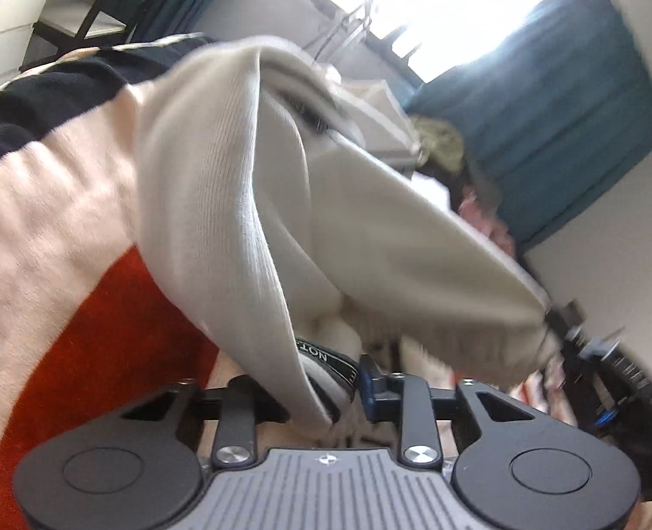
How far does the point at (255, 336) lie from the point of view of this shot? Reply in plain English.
Judging by eye, the point at (255, 336) is 0.08 m from the camera.
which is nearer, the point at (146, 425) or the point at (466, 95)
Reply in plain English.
Between the point at (146, 425) and the point at (466, 95), the one that comes first in depth is the point at (146, 425).
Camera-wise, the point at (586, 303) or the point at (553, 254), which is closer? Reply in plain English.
From the camera's viewpoint, the closer of the point at (586, 303) and the point at (553, 254) is the point at (586, 303).
